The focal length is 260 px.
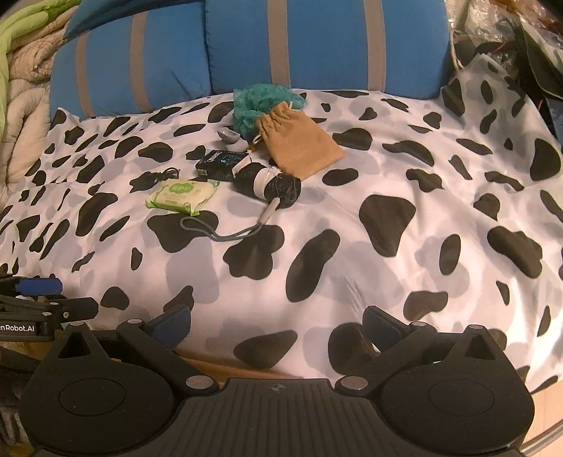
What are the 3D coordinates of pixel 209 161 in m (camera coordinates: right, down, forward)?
(-0.104, -0.126, 0.377)

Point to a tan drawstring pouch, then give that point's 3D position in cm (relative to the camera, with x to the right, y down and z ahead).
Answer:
(299, 142), at (3.2, -15.0, 36.6)

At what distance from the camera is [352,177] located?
0.33 metres

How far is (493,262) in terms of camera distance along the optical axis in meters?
0.23

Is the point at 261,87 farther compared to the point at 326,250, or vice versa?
the point at 261,87

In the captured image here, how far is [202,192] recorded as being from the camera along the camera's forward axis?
1.126 feet

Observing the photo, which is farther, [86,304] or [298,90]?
[298,90]

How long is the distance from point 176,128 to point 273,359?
0.48m

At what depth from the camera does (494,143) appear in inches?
13.40

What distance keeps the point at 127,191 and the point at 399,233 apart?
0.42 meters

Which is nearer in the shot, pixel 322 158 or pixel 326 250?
pixel 326 250

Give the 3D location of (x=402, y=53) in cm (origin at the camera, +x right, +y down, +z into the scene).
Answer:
(27.6, -42.2, 41.9)

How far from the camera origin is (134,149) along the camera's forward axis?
463mm

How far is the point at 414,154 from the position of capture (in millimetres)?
352

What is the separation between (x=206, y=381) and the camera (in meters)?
0.06

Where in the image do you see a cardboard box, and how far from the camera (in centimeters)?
[225, 369], 20.7 centimeters

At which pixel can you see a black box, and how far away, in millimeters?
(221, 163), 366 millimeters

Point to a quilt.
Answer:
[17,81]

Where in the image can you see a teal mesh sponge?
(262, 102)

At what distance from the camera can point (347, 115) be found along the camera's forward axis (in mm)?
447

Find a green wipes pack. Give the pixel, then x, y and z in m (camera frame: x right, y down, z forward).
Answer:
(182, 193), at (-0.132, -0.072, 0.347)

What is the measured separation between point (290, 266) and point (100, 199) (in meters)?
0.35

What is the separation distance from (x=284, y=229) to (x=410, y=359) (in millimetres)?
246
